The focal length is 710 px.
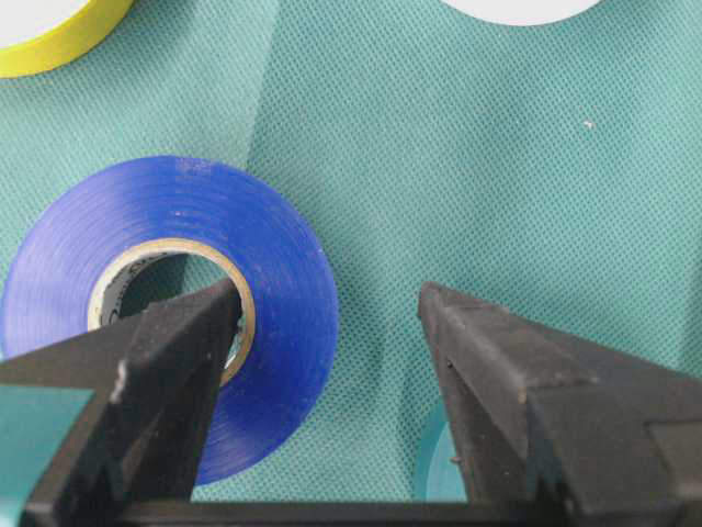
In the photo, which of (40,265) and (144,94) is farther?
(144,94)

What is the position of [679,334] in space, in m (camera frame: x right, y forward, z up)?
(0.088, 0.188, -0.016)

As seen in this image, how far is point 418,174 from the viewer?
184 millimetres

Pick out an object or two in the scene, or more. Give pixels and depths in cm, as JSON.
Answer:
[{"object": "blue tape", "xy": [280, 286], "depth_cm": 16.2}, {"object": "yellow tape", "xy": [55, 26], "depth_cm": 16.0}, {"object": "teal tape", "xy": [436, 473], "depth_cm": 16.3}]

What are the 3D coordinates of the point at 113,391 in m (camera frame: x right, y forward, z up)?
(-0.028, 0.087, -0.014)

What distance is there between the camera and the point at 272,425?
160 millimetres

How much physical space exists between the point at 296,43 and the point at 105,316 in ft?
0.275

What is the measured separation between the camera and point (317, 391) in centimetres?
16.1

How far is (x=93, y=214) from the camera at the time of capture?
0.159m

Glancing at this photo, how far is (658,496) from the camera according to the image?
7.9 cm

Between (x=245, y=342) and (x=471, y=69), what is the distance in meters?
0.092

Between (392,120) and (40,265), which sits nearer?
(40,265)

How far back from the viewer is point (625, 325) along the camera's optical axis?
0.612 feet

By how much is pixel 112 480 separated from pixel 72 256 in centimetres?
8.6

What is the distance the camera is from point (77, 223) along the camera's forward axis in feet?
0.520

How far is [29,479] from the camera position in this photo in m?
0.076
